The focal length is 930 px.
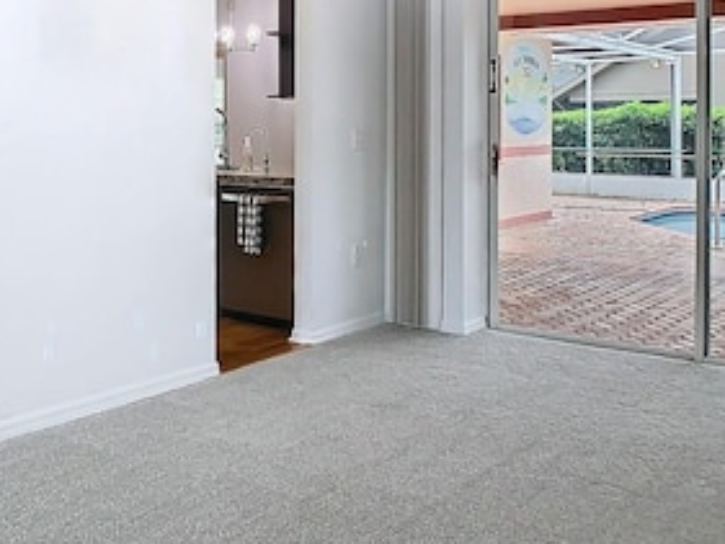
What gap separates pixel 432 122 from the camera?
5.42 meters

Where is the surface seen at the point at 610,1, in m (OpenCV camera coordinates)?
(1.60, -1.77, 6.02)

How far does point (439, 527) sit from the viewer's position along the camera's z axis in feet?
9.54

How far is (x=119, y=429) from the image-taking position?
12.3 feet

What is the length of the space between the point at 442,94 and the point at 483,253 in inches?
38.4

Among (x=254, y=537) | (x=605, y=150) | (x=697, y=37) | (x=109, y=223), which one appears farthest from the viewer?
(x=605, y=150)

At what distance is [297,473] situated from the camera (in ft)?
10.9

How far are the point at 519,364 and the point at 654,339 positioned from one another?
979mm

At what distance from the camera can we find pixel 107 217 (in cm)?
393

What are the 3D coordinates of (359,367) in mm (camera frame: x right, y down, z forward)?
(-22, 458, 4726)

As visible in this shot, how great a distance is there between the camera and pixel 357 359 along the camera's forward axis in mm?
4872

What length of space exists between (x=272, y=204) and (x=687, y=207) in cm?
232

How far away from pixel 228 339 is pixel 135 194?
5.01 feet

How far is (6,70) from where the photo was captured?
3427mm

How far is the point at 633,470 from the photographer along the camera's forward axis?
341 centimetres

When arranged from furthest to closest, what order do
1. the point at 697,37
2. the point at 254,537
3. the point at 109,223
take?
1. the point at 697,37
2. the point at 109,223
3. the point at 254,537

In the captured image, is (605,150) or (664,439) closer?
(664,439)

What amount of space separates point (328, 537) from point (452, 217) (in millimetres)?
2913

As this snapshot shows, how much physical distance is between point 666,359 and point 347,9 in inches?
99.8

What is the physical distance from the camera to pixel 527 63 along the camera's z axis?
5.89 metres

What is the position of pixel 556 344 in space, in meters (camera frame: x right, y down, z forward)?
(1.04, 0.37, 5.28)

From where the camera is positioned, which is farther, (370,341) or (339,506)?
(370,341)

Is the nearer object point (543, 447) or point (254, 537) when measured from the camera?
point (254, 537)
